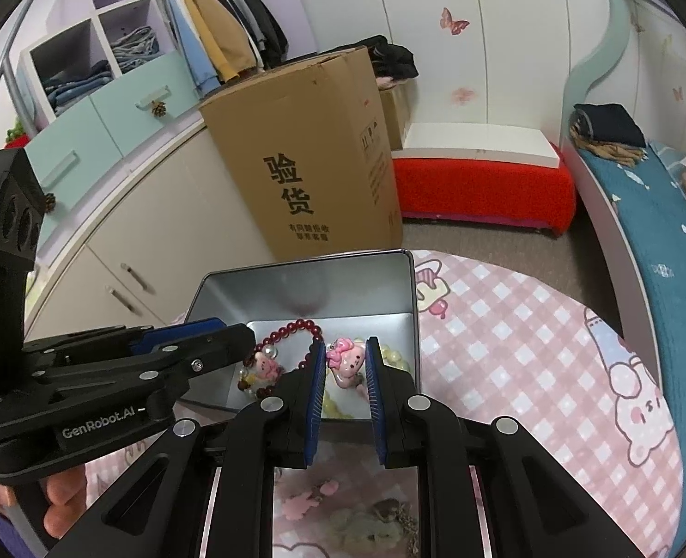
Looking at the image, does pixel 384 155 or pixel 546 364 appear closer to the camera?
pixel 546 364

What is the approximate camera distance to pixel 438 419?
0.069 meters

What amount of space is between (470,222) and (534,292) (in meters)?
1.172

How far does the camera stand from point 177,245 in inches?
28.72

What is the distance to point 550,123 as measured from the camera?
36.32 inches

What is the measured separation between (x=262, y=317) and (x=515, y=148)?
113.0cm

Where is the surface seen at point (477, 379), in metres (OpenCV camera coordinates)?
(0.088, 0.065, 0.163)

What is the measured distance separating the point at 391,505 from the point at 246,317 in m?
0.182

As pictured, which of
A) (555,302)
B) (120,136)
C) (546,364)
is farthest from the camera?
(120,136)

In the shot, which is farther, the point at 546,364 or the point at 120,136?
the point at 120,136

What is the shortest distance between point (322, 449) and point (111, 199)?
75.5cm

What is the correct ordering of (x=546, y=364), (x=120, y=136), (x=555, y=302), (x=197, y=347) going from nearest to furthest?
(x=197, y=347), (x=546, y=364), (x=555, y=302), (x=120, y=136)

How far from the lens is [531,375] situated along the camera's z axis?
15.1 cm

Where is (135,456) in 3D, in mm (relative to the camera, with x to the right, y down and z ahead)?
(-191, 162, 171)

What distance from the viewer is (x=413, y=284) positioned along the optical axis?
0.466ft

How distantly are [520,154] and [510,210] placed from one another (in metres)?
0.248

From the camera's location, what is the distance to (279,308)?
21.7cm

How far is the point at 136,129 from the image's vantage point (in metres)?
0.596

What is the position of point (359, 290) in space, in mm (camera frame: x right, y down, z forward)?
(11, 8, 190)

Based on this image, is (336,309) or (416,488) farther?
(336,309)

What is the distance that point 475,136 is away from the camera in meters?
1.006

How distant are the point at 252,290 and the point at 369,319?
3.53 inches

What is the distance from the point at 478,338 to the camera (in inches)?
7.11
